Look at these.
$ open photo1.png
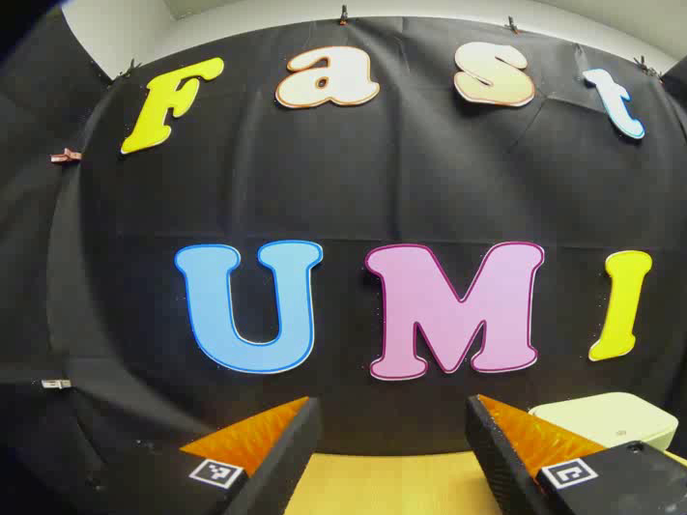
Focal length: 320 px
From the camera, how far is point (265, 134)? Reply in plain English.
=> It's 60.6 cm away.
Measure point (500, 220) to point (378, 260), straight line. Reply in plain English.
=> I'd say 26.0 cm.
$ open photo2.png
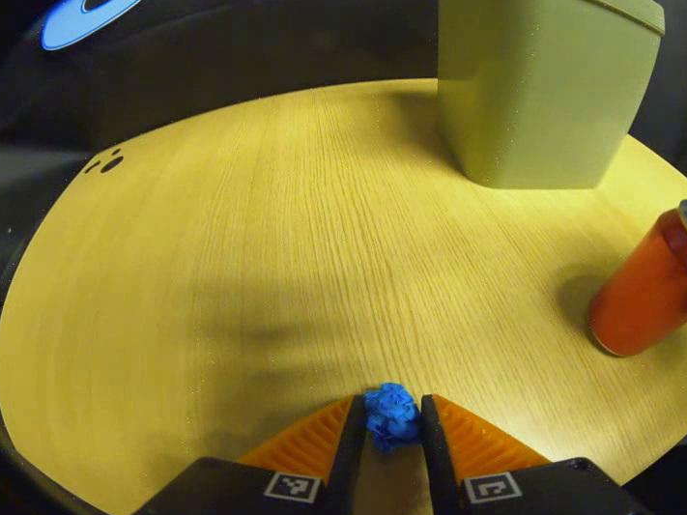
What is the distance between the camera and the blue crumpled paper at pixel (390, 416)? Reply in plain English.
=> That's 12.6 cm.
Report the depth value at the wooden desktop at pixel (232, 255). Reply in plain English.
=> 24.6 cm from the camera.
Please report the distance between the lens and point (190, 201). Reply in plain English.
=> 30.7 cm from the camera.
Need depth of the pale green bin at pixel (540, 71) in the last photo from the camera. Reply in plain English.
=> 15.7 cm from the camera.
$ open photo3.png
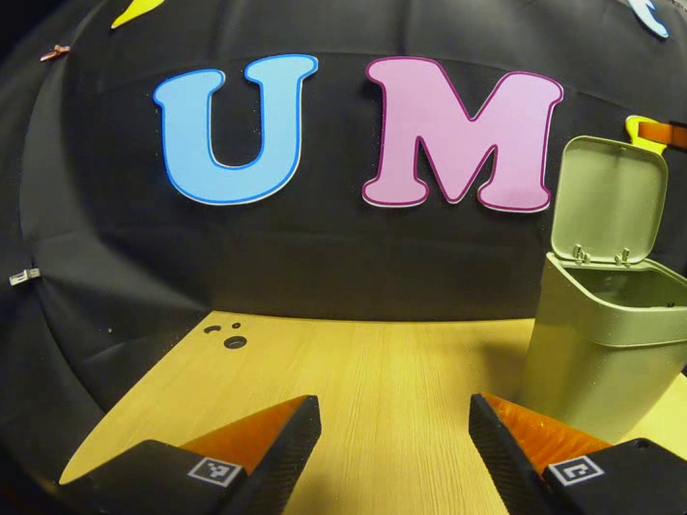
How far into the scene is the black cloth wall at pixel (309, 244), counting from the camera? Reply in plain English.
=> That's 57.4 cm.
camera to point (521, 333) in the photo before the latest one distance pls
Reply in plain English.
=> Close to 17.1 cm.
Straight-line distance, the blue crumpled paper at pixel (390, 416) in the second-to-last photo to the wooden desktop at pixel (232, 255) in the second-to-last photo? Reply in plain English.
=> Somewhere around 18.6 cm.
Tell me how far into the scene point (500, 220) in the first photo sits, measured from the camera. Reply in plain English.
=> Approximately 54.7 cm.
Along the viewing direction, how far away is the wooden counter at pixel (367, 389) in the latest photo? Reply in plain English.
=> It's 47.7 cm away.
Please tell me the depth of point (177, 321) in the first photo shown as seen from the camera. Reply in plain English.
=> About 61.2 cm from the camera.
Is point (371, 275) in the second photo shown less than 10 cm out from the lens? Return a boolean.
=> False
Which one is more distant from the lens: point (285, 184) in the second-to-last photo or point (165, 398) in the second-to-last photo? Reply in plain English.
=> It would be point (285, 184) in the second-to-last photo.
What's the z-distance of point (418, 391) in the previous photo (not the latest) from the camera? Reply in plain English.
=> Approximately 15.8 cm.
